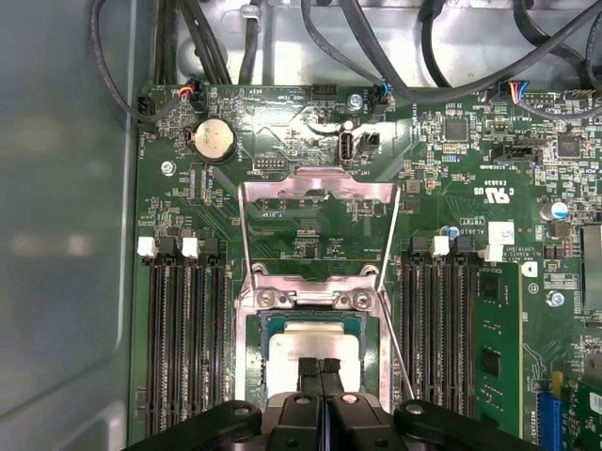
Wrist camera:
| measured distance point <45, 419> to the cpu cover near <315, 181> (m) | 0.14 |
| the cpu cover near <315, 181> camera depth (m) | 0.18 |
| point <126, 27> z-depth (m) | 0.18 |
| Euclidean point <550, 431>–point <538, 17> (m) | 0.22 |
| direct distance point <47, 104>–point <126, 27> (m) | 0.08 |
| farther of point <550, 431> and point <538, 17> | point <538, 17> |
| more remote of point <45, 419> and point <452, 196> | point <452, 196> |
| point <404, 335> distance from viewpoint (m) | 0.18 |
